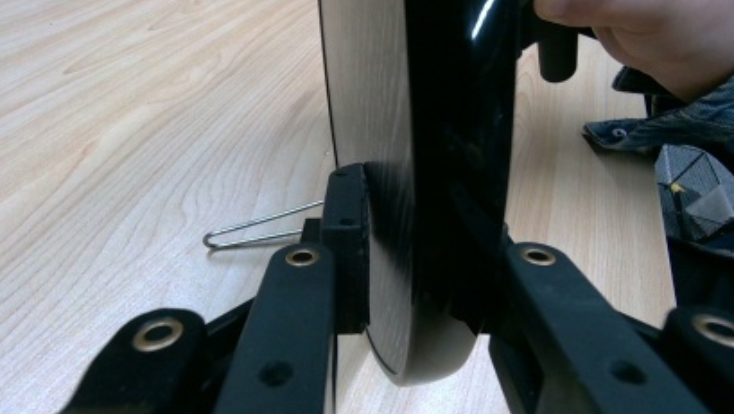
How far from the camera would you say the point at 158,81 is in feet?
0.882

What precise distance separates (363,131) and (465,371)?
132 mm

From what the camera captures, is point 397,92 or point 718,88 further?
point 718,88

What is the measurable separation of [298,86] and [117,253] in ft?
0.558

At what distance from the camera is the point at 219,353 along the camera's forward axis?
0.067 metres

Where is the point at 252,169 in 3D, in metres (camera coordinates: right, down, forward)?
(-0.069, -0.023, 0.235)

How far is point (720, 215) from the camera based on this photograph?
111.2 cm

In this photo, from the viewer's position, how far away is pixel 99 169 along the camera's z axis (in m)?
0.215

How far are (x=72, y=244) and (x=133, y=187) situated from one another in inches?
1.63

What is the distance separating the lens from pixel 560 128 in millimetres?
325

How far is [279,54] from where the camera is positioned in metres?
0.315

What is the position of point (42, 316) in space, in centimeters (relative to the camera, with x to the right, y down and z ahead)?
(-13.8, 4.7, 16.4)

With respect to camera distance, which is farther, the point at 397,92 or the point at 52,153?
the point at 52,153

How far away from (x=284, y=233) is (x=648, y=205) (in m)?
0.262

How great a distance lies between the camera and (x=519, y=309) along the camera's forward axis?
69mm

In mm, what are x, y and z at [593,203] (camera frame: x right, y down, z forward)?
(160, -3, 273)

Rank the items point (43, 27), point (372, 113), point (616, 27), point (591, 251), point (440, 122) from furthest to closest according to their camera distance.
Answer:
point (43, 27) → point (591, 251) → point (616, 27) → point (372, 113) → point (440, 122)

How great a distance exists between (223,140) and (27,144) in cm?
10.4

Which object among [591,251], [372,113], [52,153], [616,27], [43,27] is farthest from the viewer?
[43,27]

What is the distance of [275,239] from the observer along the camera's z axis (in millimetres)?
208

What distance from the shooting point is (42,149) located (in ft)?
0.709

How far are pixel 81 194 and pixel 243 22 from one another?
20.8 cm

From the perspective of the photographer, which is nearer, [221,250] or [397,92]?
[397,92]
